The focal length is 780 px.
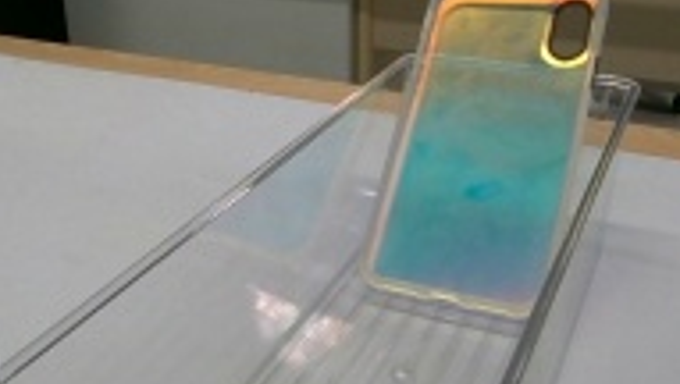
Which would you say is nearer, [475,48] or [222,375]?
[222,375]

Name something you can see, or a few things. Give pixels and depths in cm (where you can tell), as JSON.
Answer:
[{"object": "clear bin", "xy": [158, 339]}, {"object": "phone case", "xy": [489, 140], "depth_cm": 31.7}]

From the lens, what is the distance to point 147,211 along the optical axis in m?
0.372

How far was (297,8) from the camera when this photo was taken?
5.318 feet

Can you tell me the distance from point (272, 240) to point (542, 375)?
9.8 centimetres

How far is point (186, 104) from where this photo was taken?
0.504 meters

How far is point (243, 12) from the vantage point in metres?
1.673

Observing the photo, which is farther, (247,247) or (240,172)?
(240,172)

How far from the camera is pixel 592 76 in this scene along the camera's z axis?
31.5cm

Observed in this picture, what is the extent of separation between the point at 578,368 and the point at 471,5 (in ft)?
0.530

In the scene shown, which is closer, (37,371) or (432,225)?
(37,371)

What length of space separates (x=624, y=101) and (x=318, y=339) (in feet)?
0.475

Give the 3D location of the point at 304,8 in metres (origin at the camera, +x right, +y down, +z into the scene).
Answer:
(-0.076, -0.377, 1.617)

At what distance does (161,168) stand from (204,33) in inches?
54.42

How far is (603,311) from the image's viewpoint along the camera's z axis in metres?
0.300

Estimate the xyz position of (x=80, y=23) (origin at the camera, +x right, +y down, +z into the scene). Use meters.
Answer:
(-0.635, -0.412, 1.868)

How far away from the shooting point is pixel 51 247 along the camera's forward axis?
1.122ft

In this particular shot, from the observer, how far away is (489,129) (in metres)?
0.319
